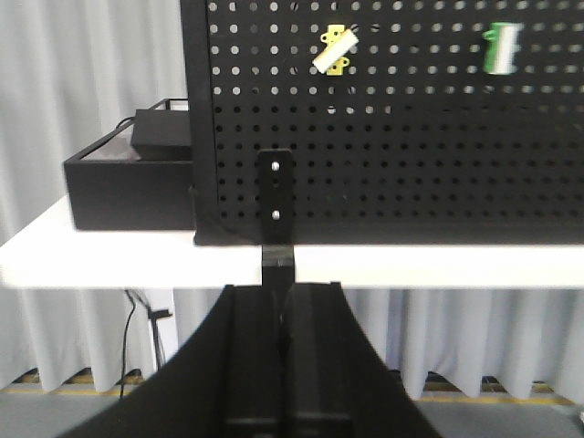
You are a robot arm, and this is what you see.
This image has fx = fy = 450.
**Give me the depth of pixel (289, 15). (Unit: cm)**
About 34.8 cm.

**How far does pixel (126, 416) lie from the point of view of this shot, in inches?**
Approximately 2.5 in.

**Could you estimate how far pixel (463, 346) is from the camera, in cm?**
Estimated at 128.4 cm.

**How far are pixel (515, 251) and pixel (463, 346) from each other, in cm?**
About 99.2 cm, straight-line.

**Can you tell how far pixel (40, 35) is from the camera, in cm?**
Somewhere near 101.2 cm.

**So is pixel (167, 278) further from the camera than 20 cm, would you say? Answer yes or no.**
yes

